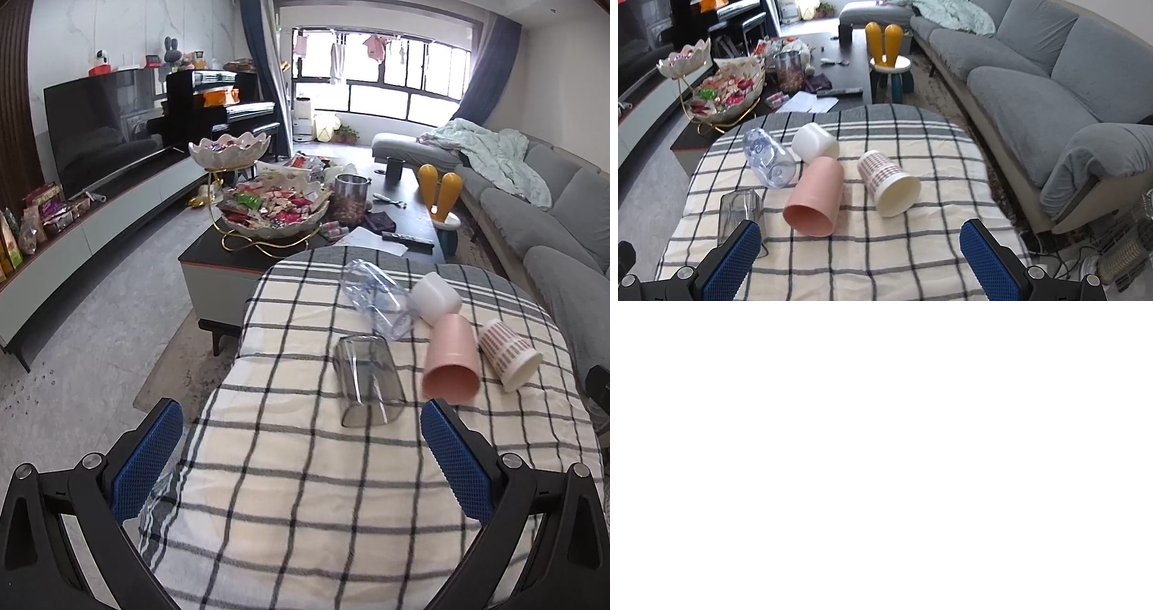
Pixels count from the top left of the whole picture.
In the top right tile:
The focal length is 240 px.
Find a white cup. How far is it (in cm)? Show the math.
Position in the image: (816, 145)
Edge pixels: (804, 162), (827, 132)
Apparent span = √((827 − 804)² + (162 − 132)²) = 38 px
Real span ≈ 6.6 cm
Depth = focal length × real span / apparent span = 240 × 6.6 / 38 = 41.7 cm
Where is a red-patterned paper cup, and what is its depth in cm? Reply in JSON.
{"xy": [889, 183], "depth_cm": 31.2}
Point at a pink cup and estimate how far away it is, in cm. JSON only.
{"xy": [814, 197], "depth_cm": 29.7}
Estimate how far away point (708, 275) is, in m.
0.06
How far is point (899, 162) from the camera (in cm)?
43.1
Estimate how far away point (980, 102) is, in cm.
96.8
